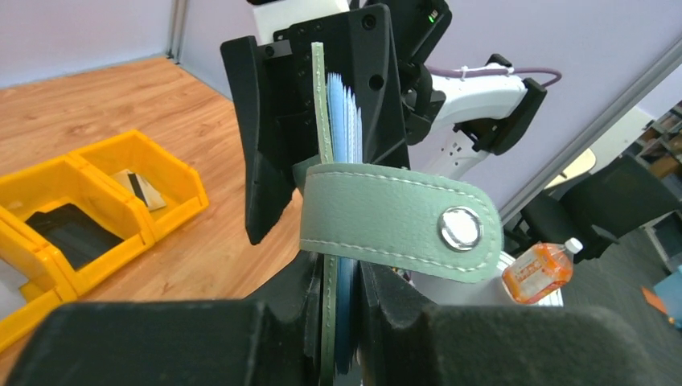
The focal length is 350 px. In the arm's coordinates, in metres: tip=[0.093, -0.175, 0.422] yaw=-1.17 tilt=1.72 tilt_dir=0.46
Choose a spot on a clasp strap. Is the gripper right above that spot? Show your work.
Clasp strap: pixel (402, 220)
Where the gripper would land: below the image
Error right in the image ≈ -0.009 m
Error up in the image ≈ -0.045 m (as if seen from straight overhead; perspective puts the point's pixel above the landing spot)
Image right, in the arm's axes = (cos(yaw), sin(yaw)) = (cos(-1.17), sin(-1.17)) = (0.390, -0.921)
Image up, in the arm's axes = (-sin(yaw), cos(yaw)) = (0.921, 0.390)
Move = error right × image right + error up × image up = -0.009 × (0.390, -0.921) + (-0.045) × (0.921, 0.390) = (-0.045, -0.009) m
New position = tip + move = (0.093, -0.175) + (-0.045, -0.009) = (0.048, -0.184) m
Length of the move = √((-0.045)² + (-0.009)²) = 0.046 m
Lined up (within 0.02 m)? 0.046 ≥ 0.02, so no
